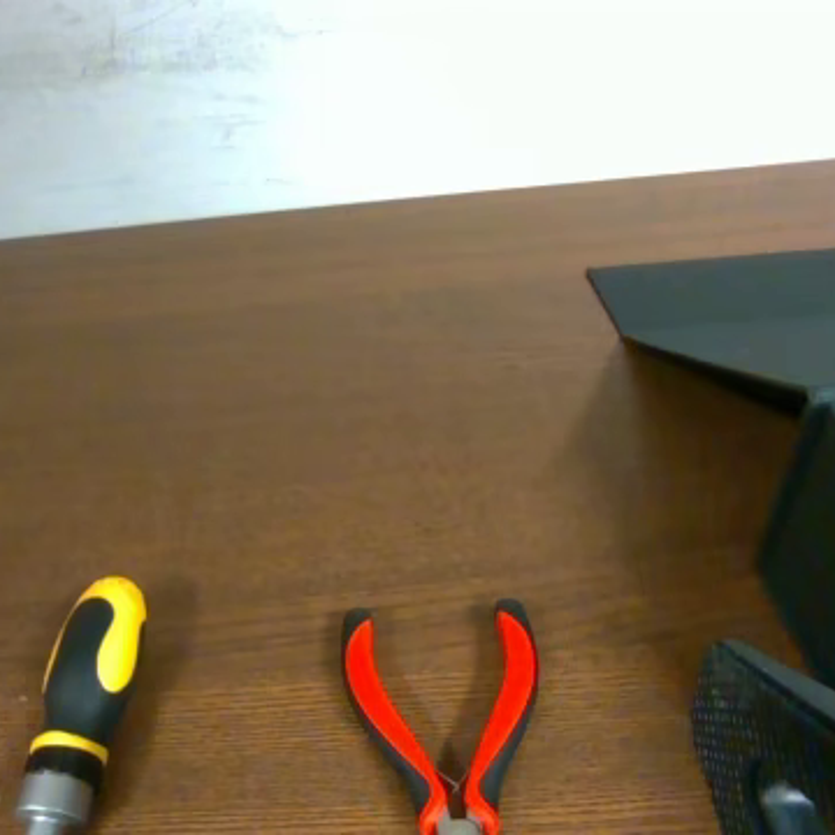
Operator: Forward distance along the approach axis, fingertips to the red-orange-handled pliers? Reply in plain English.
Robot: Around 10.1 centimetres to go.
Operator: Forward distance along the approach axis, fingertips to the screwdriver? Reply in plain English.
Robot: Around 12.2 centimetres to go.
Operator: In which lateral direction, left or right, does the screwdriver sit relative to the gripper? Reply in plain English.
Robot: left
Operator: You're trying to reach the red-orange-handled pliers. Move left or right? Reply in plain English.
Robot: Looks like right.
